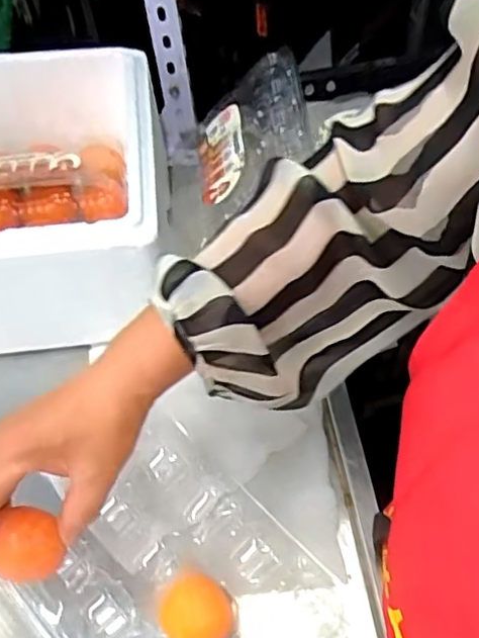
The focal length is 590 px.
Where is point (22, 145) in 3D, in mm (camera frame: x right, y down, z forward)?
(-249, -186, 813)

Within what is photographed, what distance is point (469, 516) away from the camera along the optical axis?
0.752 ft

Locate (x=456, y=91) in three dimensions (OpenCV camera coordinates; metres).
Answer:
(0.102, -0.099, 0.298)

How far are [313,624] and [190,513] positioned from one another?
0.14 m

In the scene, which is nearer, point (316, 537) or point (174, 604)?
point (174, 604)

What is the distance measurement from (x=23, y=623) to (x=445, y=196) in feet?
1.39

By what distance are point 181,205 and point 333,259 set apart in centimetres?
43.1

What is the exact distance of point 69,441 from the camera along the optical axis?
370 millimetres

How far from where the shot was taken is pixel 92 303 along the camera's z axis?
0.61m

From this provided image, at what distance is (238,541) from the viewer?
1.478ft

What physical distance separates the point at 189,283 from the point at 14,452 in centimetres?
14.9

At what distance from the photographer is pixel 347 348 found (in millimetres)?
455

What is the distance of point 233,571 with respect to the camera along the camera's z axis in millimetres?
443

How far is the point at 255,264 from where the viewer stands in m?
0.41

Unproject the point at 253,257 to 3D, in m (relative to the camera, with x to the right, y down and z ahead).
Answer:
(0.012, -0.034, 0.408)

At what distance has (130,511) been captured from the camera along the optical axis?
1.586 feet

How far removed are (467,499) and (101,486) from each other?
0.24 metres

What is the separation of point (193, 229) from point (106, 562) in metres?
0.41

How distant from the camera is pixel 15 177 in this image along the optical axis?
0.70m
